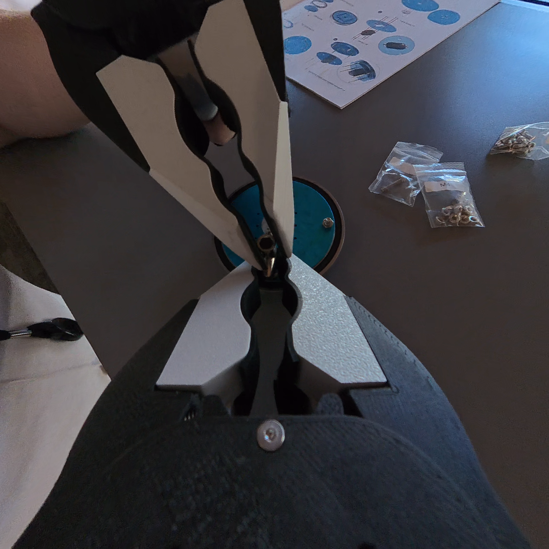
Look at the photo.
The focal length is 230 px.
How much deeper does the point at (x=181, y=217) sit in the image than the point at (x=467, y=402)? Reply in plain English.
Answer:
Looks like 7.5 cm.
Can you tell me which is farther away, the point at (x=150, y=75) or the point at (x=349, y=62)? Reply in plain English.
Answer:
The point at (x=349, y=62), I'd say.
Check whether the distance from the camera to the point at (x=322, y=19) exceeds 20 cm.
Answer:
Yes
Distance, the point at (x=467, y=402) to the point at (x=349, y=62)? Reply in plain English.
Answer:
Roughly 35.2 cm in a straight line.
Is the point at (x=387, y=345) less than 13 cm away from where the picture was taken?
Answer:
Yes
